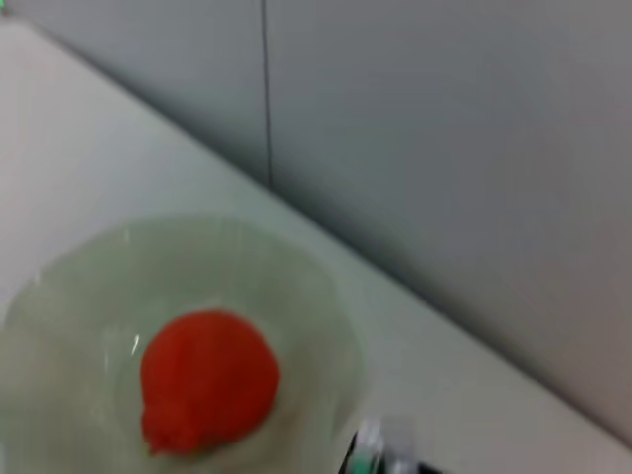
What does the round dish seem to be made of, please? Glossy plastic or ceramic
How far off is the surface at (285, 408) from the spot at (208, 379)? 66mm
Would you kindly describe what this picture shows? A blurry view shows a rounded red object in a pale green dish on a white surface, with grey panels behind and part of a gripper at the bottom edge.
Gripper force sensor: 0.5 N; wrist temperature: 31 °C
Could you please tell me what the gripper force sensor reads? The gripper force sensor reads 0.5 N.
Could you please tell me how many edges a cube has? Twelve edges
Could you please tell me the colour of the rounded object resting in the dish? The rounded object is red.
